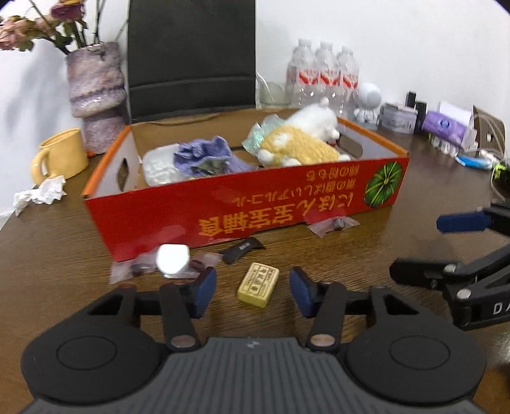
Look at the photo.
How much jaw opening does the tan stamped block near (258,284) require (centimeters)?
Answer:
2
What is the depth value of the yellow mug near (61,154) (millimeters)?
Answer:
311
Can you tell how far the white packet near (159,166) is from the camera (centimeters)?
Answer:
24
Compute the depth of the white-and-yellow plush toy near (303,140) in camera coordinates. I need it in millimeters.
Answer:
238
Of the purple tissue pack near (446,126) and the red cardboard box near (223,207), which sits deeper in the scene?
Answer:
purple tissue pack
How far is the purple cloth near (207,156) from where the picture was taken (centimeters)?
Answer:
21
